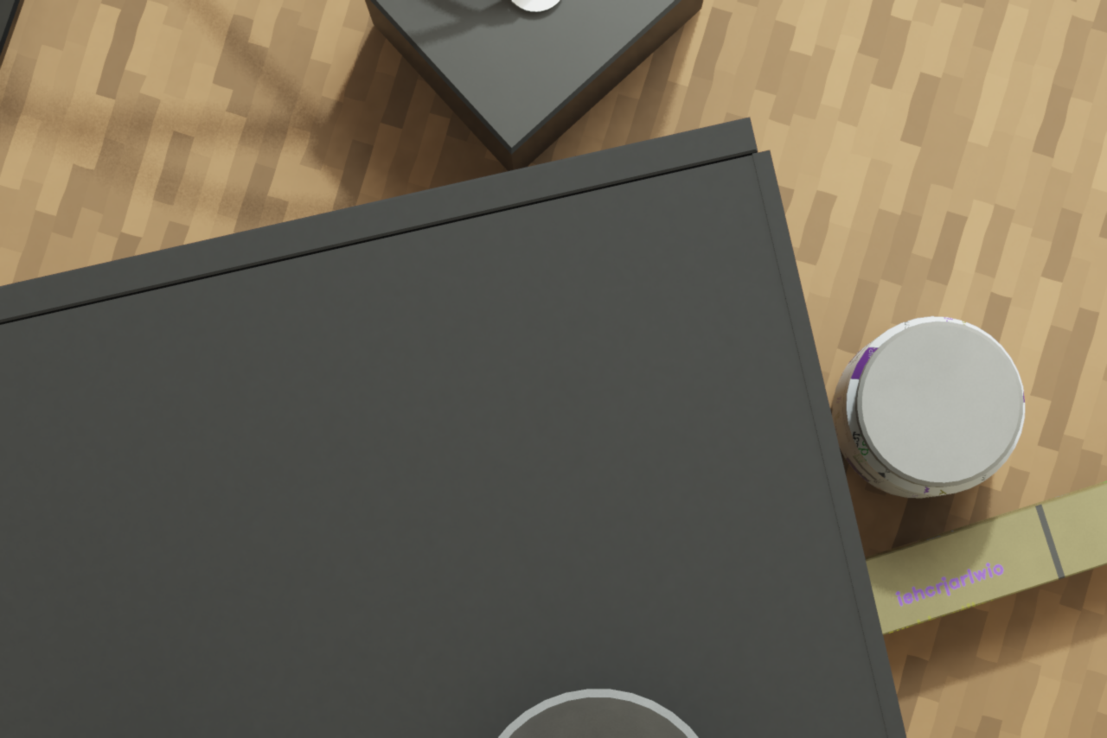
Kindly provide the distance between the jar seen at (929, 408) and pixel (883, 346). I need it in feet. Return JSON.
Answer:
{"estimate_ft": 0.1}
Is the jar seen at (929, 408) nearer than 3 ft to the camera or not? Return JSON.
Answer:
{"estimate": false}
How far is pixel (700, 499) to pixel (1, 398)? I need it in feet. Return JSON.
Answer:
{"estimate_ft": 0.9}
